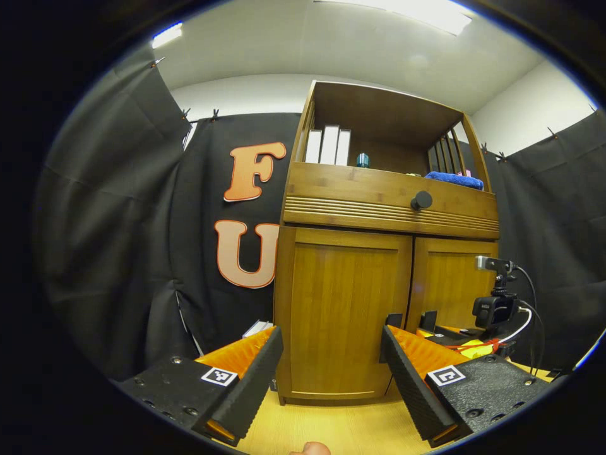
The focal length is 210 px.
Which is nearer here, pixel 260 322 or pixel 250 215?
pixel 260 322

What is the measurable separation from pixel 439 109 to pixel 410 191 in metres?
0.531

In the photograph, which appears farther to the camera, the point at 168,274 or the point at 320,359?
the point at 168,274

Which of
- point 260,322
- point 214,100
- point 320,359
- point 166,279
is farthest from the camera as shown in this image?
point 214,100

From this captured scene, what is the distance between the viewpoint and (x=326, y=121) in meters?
0.741

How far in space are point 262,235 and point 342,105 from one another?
0.669 m

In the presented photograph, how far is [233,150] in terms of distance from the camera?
89.3cm

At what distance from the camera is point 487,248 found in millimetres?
353

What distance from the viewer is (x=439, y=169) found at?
68.4cm

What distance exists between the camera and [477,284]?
346mm

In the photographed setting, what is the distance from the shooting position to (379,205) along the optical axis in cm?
39.7

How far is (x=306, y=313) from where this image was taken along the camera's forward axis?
0.373m

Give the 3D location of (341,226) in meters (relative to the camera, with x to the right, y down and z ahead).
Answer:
(0.076, -0.002, 0.397)

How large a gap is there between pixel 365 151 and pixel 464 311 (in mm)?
802

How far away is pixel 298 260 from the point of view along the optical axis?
1.278ft

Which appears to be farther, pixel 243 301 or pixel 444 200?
pixel 243 301

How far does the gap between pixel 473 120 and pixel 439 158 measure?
1812 mm

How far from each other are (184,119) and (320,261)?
44.71 inches

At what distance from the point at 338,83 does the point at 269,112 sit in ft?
1.787

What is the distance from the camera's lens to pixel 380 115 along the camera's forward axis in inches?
25.66

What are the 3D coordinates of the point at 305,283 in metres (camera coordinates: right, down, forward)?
(0.002, 0.124, 0.382)

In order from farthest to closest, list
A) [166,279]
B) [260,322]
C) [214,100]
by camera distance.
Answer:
[214,100] → [166,279] → [260,322]

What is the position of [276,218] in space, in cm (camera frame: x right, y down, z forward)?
(-11.1, -3.9, 82.3)
